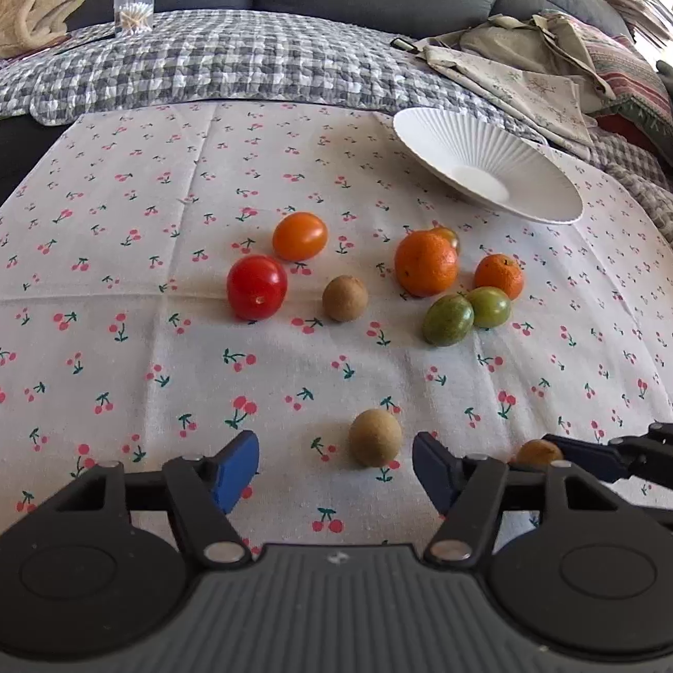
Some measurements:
Would a person facing the camera see the small brown round fruit at x=376, y=438 to the left of the red tomato at x=257, y=288? -> yes
Of the two upright gridlines in a rule-of-thirds overlay, which one, right or left, is more distant from the cherry-print cloth at x=135, y=310? -> right
